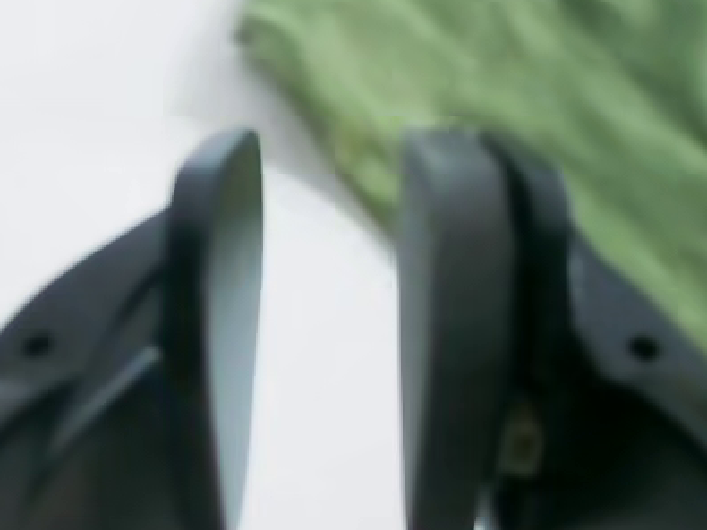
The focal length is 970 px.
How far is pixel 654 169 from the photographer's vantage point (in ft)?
0.657

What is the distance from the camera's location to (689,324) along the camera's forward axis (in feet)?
0.611

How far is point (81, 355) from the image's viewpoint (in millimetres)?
83

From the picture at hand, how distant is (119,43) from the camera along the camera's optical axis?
236 millimetres

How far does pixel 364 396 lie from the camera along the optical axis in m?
0.189

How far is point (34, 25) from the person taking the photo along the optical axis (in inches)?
9.56

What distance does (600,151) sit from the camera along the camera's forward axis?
0.204 m

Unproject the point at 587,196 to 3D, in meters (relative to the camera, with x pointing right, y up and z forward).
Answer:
(0.048, 0.014, 0.200)

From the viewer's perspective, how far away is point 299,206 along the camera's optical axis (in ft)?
0.685

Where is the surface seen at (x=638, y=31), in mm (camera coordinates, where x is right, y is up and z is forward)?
(63, 52, 215)

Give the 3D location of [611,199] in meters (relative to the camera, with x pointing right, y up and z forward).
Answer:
(0.053, 0.013, 0.199)

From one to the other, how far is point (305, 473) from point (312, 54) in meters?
0.095

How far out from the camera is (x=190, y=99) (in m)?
0.225
